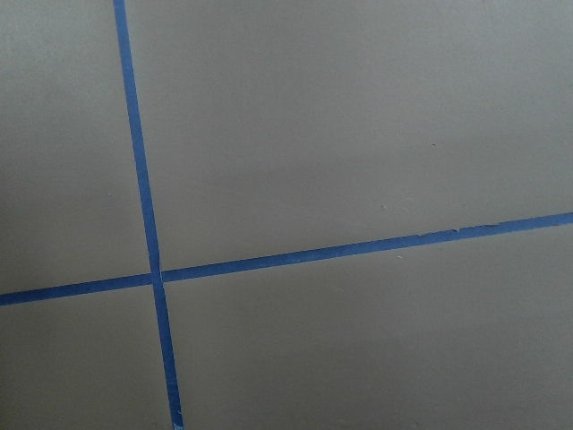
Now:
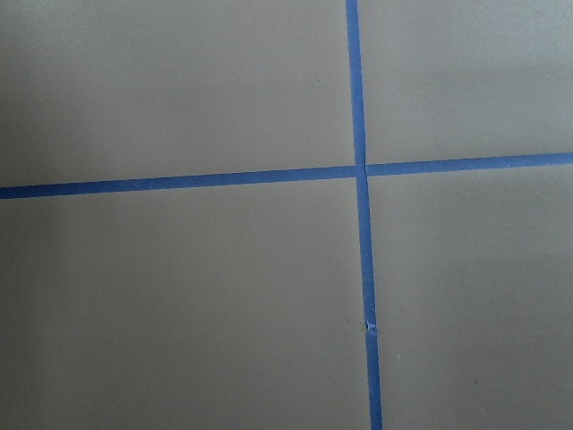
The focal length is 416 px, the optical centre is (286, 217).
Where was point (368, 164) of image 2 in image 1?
[162, 270]
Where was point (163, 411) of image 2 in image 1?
out of view
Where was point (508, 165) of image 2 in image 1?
[297, 260]
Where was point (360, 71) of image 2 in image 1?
[148, 182]
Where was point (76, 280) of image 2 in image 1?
out of view
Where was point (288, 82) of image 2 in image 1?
[81, 199]
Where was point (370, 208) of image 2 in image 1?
[168, 313]
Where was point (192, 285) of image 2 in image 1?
[5, 400]
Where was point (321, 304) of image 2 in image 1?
[129, 410]
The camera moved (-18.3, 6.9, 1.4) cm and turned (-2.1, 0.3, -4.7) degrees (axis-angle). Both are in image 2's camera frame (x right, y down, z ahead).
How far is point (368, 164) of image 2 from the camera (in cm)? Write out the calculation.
Same point in image 1: (162, 270)
Lens distortion: small
With the camera's turn undone = (162, 270) rotated by (2.1, -0.3, 4.7) degrees = (157, 244)
Disparity in x = 157 - 368 = -211 px
Pixels from centre = 157 - 286 = -129 px
Depth = (focal length * move right - pixels from centre * move ahead) / disparity = (416 * (-18.3) - (-129) * 1.4) / (-211) = (-7612.8 - (-180.6)) / (-211) = -7432.2 / (-211) = 35.2 cm
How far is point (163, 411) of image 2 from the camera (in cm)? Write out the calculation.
Same point in image 1: out of view, so can't triangulate
Estimated depth: about 35.7 cm
